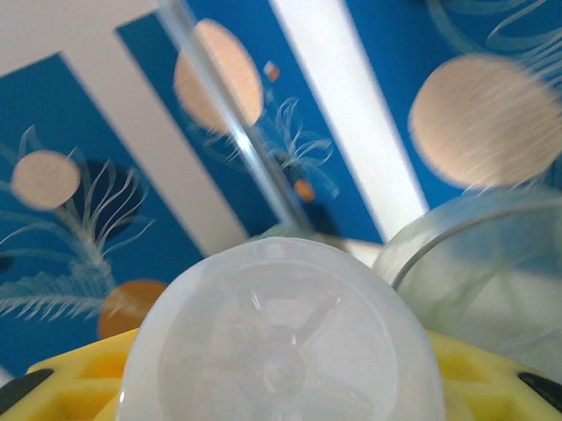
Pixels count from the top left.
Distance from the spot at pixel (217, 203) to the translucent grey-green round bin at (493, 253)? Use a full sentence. A straight line from the translucent grey-green round bin at (493, 253) to the spot at pixel (217, 203) would be 22.4 in long.
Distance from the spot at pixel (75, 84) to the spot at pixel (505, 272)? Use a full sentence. A straight line from the spot at pixel (505, 272) to the spot at pixel (75, 84) would be 29.7 in long.
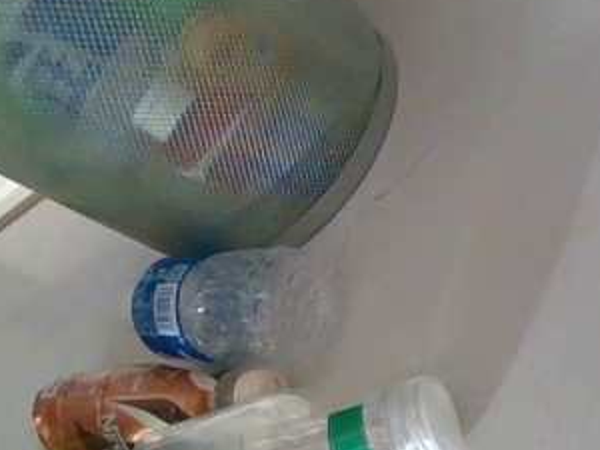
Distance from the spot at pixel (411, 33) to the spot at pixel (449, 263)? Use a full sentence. A straight line from the spot at pixel (449, 263) to the spot at pixel (411, 33) would be 7.4 in long.
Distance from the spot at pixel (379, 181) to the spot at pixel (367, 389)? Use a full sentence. A straight line from the spot at pixel (367, 389) to the spot at pixel (379, 181) would be 5.1 in long.
